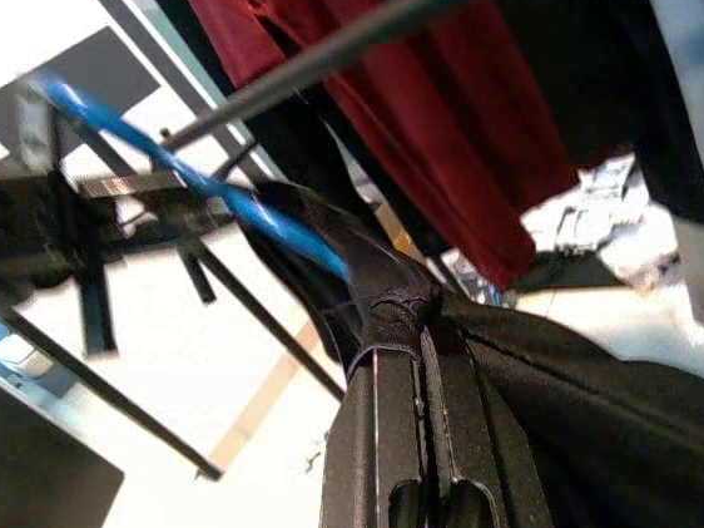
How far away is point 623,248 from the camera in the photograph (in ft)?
3.824

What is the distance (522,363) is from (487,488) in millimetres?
46

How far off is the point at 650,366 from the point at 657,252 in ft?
3.810

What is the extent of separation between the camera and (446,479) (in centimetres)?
6.8

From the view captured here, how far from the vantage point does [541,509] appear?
63 mm

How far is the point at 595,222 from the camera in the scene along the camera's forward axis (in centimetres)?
128.4

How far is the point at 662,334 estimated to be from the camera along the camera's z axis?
94.7cm

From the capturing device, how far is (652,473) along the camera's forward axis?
9.1cm

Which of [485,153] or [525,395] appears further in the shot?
[485,153]

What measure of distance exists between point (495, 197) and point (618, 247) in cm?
74.8

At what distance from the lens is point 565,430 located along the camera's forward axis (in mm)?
98

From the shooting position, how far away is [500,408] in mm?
78

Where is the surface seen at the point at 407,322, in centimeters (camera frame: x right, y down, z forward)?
(1.1, 1.1, 9.7)

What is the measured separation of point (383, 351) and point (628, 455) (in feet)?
0.169

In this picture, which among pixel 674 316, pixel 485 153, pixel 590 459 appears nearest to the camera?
pixel 590 459

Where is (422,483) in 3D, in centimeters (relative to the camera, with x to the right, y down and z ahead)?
(0.9, 2.9, 6.8)

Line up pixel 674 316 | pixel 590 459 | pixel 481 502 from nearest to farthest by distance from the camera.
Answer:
pixel 481 502 < pixel 590 459 < pixel 674 316

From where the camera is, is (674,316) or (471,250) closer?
(471,250)

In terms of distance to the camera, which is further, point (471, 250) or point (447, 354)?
point (471, 250)

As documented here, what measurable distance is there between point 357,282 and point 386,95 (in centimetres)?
44.3

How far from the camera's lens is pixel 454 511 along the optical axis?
0.066m

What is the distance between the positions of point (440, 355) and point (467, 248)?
552 mm

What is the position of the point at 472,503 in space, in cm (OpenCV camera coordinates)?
(1.6, 3.1, 6.6)
